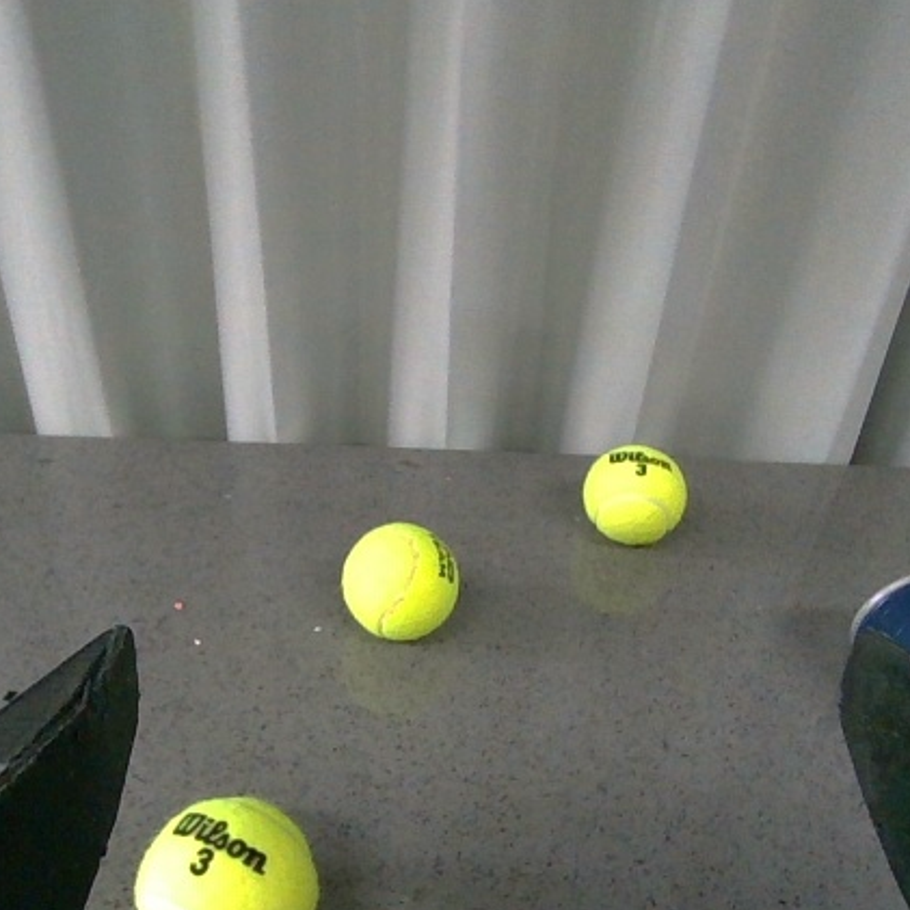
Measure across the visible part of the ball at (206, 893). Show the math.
Physical size ~ 6.8 cm
Edge pixels: (135, 893), (318, 893)
Apparent size = 318 - 135 = 183 px
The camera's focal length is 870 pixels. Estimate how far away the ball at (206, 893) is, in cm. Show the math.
Distance = focal length * physical size / apparent size = 870 * 6.8 / 183 = 32.3 cm
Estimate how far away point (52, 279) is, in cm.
62.1
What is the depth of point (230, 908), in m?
0.303
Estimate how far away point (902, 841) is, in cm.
8.9
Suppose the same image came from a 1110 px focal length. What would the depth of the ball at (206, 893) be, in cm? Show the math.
Distance = focal length * physical size / apparent size = 1110 * 6.8 / 183 = 41.2 cm
